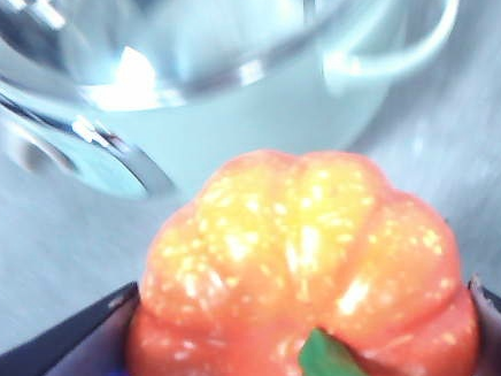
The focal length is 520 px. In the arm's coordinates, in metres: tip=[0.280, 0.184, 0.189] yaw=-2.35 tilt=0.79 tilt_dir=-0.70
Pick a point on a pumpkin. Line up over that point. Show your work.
Pumpkin: at (300, 307)
Going straight down, the gripper lands at: (302, 296)
Gap right in the image ≈ 0.001 m
Gap up in the image ≈ -0.008 m
Image right, in the arm's axes = (cos(yaw), sin(yaw)) = (cos(-2.35), sin(-2.35)) = (-0.703, -0.711)
Image up, in the arm's axes = (-sin(yaw), cos(yaw)) = (0.711, -0.703)
Move = gap right × image right + gap up × image up = 0.001 × (-0.703, -0.711) + (-0.008) × (0.711, -0.703) = (-0.006, 0.005) m
Goal = tip + move = (0.280, 0.184) + (-0.006, 0.005) = (0.274, 0.189) m
Distance to move = √((-0.006)² + 0.005²) = 0.008 m
Already lined up (within 0.02 m)? 0.008 < 0.02, so yes
